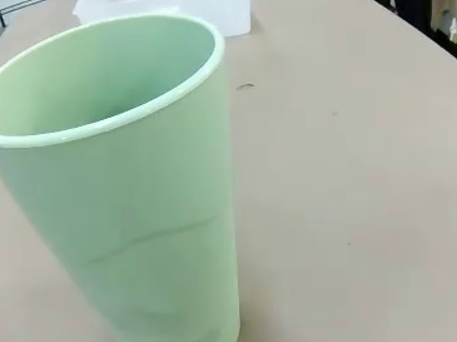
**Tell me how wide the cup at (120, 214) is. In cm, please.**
7.2 centimeters

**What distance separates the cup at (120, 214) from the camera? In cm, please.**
12.9 centimeters

